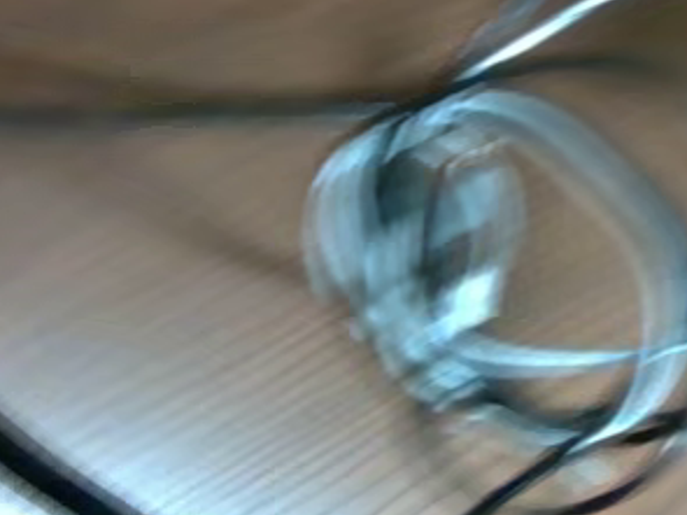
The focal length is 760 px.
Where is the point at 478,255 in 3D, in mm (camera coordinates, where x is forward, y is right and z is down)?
(263, 48, -1)

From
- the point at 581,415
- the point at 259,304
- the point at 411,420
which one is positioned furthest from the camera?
the point at 581,415

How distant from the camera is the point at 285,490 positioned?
9.28 inches

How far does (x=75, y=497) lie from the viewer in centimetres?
21.1

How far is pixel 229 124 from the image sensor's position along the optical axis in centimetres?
22.4

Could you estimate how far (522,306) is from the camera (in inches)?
10.73

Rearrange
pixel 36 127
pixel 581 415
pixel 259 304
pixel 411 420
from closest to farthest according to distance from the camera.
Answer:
pixel 36 127, pixel 259 304, pixel 411 420, pixel 581 415

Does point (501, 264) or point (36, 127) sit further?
point (501, 264)

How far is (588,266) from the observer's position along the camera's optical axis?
28.6 cm

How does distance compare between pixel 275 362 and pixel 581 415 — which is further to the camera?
pixel 581 415

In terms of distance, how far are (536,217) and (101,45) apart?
15.0cm

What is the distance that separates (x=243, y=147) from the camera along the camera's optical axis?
0.227m

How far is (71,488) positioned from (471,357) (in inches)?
5.03

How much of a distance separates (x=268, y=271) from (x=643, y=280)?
0.162 metres

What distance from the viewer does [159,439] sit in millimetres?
219

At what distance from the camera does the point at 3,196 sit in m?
0.202

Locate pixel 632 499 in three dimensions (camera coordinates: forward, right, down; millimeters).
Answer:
(303, 123, 104)

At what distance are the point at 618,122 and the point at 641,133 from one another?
0.045 ft

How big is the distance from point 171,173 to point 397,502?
4.99 inches

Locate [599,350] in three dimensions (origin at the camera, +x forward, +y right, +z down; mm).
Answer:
(291, 103, 37)

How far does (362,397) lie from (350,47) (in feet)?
0.358

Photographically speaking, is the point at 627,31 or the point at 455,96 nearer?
the point at 455,96

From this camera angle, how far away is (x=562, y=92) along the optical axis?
0.277 metres
